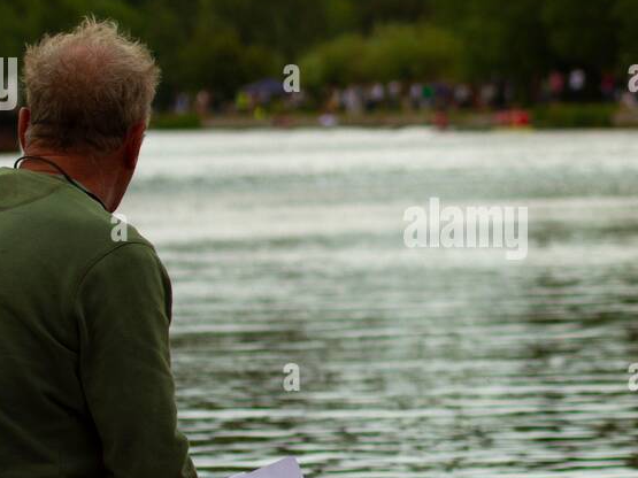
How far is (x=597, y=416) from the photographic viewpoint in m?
14.2

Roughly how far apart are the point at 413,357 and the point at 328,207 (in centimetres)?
2309

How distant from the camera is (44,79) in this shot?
5.61 m

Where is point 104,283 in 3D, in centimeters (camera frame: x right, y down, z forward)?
(-47, 10, 544)

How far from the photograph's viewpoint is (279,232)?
112 ft

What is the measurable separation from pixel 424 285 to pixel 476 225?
10.1m

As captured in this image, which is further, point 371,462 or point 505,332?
point 505,332

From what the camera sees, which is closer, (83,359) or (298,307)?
(83,359)

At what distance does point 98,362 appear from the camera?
17.9ft

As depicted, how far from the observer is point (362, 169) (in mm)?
58925

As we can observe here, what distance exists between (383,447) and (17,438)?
7.70 m

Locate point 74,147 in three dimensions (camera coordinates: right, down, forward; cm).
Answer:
(-56, -21, 569)

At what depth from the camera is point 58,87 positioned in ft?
18.4

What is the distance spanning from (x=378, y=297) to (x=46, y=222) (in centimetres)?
1791

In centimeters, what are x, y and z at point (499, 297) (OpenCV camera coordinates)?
(172, 55, 2326)

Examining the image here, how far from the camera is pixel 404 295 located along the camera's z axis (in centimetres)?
2353

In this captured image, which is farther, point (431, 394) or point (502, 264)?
point (502, 264)

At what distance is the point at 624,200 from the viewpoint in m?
40.8

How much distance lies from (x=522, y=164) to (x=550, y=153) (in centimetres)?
1046

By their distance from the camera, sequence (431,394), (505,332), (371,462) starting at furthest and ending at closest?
(505,332) > (431,394) > (371,462)

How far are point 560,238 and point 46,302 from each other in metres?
26.4

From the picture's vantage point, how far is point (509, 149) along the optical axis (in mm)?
73536

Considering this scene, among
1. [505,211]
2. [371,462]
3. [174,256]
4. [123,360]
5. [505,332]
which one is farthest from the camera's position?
[505,211]
